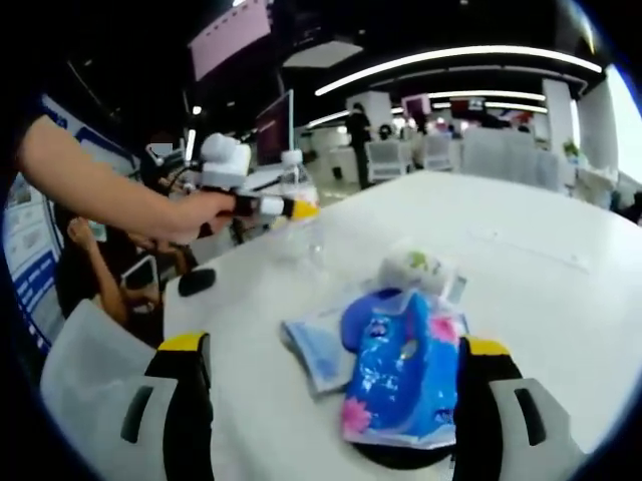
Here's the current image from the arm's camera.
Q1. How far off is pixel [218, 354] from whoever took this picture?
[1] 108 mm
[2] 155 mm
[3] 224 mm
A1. 3

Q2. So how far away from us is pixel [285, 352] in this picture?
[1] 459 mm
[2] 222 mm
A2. 2

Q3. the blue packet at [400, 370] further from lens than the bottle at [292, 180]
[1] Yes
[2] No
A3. 2

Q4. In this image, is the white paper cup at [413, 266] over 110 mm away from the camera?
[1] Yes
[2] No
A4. 1

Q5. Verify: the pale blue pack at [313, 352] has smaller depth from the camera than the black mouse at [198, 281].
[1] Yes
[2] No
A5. 1

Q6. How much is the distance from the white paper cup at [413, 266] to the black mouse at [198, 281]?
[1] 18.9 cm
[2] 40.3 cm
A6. 2

